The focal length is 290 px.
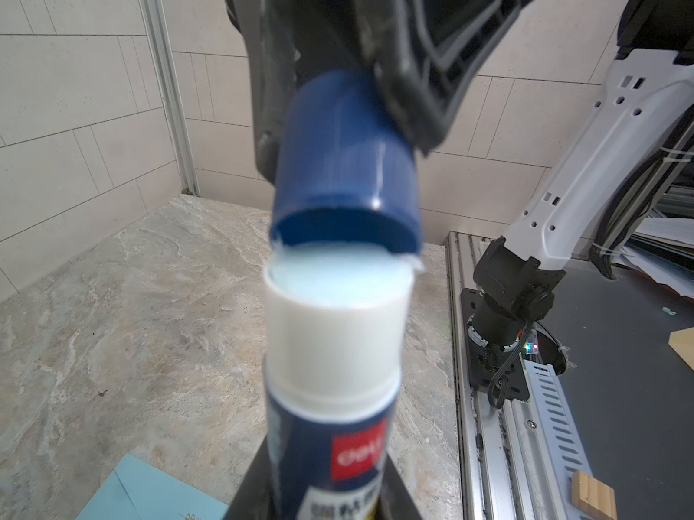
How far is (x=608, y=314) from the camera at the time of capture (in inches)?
22.18

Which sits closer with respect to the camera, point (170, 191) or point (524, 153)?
point (524, 153)

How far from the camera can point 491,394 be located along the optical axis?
39.4cm

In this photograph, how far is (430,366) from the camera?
43.1cm

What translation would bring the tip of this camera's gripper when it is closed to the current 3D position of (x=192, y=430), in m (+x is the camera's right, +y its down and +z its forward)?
(-0.170, 0.130, 0.223)

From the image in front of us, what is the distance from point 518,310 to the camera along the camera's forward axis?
1.323 ft

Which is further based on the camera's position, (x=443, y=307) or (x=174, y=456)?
(x=443, y=307)

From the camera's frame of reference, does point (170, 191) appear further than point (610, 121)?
Yes

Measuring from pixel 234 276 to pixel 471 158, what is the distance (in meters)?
0.541

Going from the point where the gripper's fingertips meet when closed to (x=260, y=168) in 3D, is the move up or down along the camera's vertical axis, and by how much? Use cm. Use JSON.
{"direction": "up", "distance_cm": 7.5}

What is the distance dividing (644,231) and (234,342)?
0.861 metres

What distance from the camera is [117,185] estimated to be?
0.615 metres

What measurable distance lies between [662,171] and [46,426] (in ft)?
3.265

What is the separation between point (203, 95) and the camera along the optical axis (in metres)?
0.700

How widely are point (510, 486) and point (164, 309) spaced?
520 millimetres

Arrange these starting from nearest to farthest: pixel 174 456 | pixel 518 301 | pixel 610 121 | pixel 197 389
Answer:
pixel 174 456
pixel 610 121
pixel 197 389
pixel 518 301

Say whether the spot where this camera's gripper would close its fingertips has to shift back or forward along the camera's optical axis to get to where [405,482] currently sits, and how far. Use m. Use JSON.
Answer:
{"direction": "forward", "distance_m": 0.218}

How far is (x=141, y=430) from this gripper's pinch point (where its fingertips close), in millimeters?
337

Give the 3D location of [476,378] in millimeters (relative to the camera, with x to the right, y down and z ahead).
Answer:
(175, 154, 414)

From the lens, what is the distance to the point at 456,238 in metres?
0.727

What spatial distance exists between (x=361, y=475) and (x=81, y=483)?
15.15 inches

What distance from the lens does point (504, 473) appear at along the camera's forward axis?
332mm

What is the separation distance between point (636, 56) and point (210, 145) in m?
0.786

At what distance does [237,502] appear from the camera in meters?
0.060

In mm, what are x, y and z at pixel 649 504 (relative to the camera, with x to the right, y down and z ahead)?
(317, 240, 329)

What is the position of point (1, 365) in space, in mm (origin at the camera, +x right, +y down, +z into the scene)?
(-469, 133, 337)

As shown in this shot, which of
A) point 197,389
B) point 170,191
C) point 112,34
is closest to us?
point 197,389
